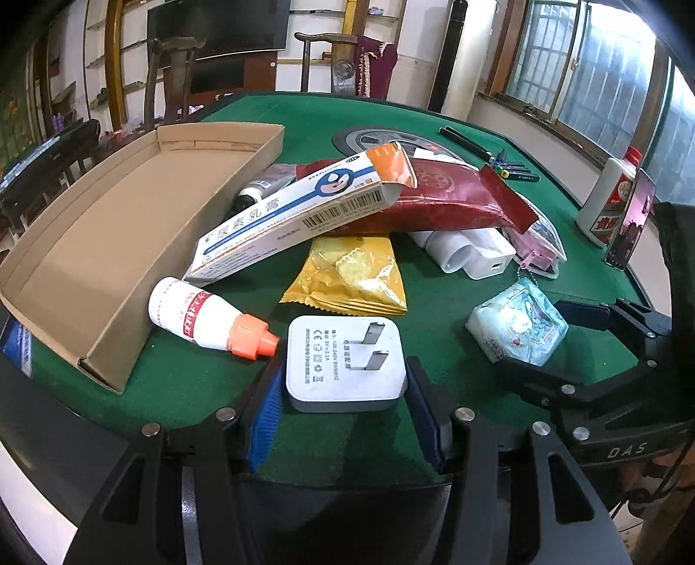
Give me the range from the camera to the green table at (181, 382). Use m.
0.110m
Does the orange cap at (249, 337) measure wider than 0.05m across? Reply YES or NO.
NO
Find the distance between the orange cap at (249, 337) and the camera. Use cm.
11.2cm
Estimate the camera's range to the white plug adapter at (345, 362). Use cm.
10.3cm
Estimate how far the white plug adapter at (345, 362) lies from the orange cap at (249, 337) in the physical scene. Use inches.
1.7in
